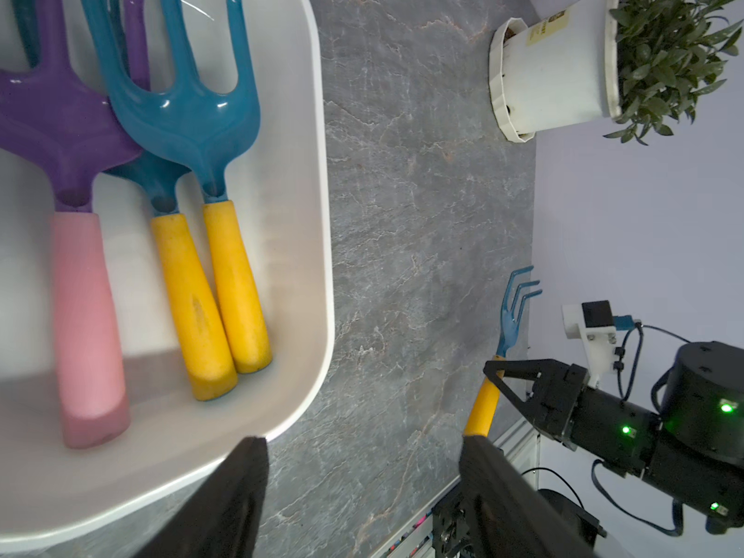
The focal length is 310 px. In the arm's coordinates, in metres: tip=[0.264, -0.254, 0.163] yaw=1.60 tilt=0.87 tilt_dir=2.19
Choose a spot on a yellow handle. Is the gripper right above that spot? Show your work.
Yellow handle: at (211, 375)
Where the gripper would land: (213, 365)
Gap right in the picture ≈ -0.001 m
Gap up in the picture ≈ -0.005 m
Picture right, in the arm's axes = (cos(yaw), sin(yaw)) = (cos(1.60), sin(1.60)) = (-0.029, 1.000)
Picture up, in the arm's axes = (-sin(yaw), cos(yaw)) = (-1.000, -0.029)
Move = gap right * picture right + gap up * picture up = -0.001 * (-0.029, 1.000) + (-0.005) * (-1.000, -0.029) = (0.005, -0.001) m
Target = tip + move = (0.264, -0.254) + (0.005, -0.001) = (0.269, -0.255) m
Length of the move = sqrt(0.005^2 + (-0.001)^2) = 0.005 m
Lined up (within 0.02 m)? 0.005 < 0.02, so yes
